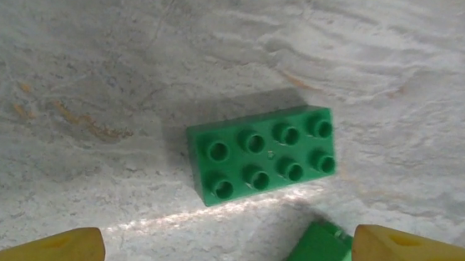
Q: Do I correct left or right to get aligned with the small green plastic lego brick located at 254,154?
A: Right
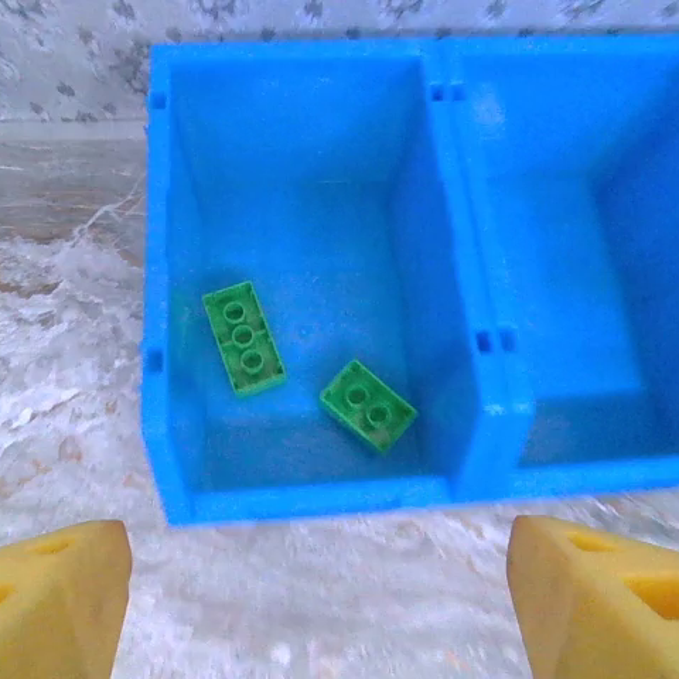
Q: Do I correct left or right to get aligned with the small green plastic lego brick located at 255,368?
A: Left
